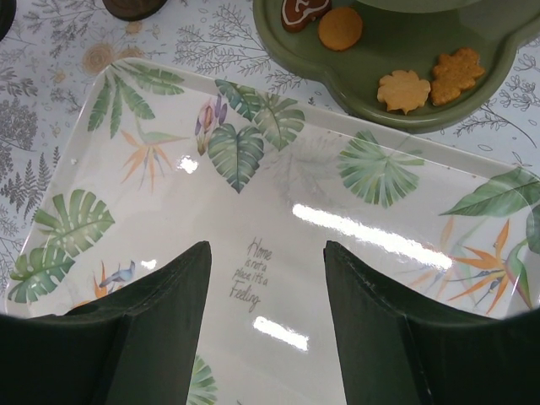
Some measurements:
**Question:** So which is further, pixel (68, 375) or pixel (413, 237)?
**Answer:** pixel (413, 237)

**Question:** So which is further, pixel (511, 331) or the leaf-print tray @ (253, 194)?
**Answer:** the leaf-print tray @ (253, 194)

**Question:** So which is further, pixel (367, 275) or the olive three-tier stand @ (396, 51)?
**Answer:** the olive three-tier stand @ (396, 51)

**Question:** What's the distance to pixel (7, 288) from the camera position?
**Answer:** about 33.4 cm

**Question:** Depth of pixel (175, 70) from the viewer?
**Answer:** about 33.7 cm

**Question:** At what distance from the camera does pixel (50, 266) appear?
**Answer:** about 34.4 cm

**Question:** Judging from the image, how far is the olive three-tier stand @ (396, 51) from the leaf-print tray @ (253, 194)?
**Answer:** about 18.6 cm

